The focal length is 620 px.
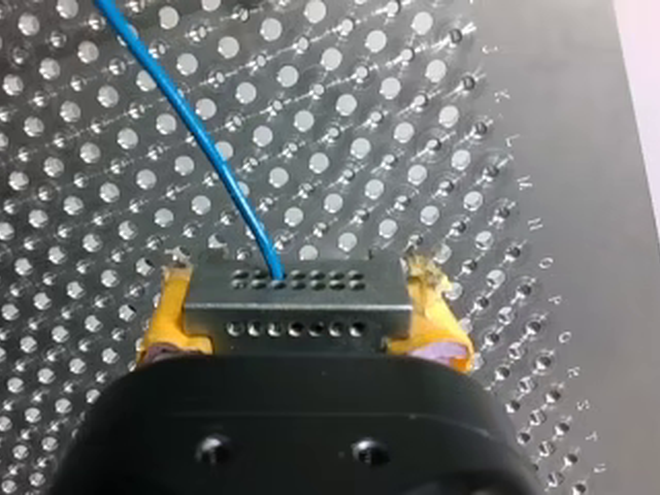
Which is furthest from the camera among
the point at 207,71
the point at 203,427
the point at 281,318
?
the point at 207,71

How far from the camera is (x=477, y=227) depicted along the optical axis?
11.45 inches

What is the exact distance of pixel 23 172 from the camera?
29.3 centimetres

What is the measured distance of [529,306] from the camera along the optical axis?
0.993 feet

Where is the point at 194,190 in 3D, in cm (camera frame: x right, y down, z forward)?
(-6.4, -2.7, 29.2)

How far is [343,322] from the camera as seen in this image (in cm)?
12.0

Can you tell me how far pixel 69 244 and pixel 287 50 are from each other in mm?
145

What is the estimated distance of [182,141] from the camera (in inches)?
11.18

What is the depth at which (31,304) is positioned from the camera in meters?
0.317

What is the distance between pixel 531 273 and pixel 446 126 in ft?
0.266

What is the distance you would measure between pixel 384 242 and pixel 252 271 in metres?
0.172

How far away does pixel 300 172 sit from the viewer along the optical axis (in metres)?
0.287

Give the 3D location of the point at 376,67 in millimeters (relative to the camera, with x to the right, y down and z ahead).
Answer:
(20, -78, 270)

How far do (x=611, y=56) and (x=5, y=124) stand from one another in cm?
27.1

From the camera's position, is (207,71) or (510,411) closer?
(207,71)

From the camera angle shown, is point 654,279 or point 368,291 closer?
point 368,291

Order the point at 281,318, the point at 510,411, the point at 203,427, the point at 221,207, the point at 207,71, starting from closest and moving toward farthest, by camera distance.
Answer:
the point at 203,427
the point at 281,318
the point at 207,71
the point at 221,207
the point at 510,411

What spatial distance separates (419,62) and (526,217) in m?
0.085

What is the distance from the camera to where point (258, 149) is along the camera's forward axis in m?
0.284

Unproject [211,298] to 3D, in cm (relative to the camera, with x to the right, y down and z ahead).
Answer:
(-2.4, 1.0, 12.2)

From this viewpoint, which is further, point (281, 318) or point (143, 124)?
point (143, 124)

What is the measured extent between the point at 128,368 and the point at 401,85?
7.93 inches

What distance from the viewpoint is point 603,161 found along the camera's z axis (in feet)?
0.914
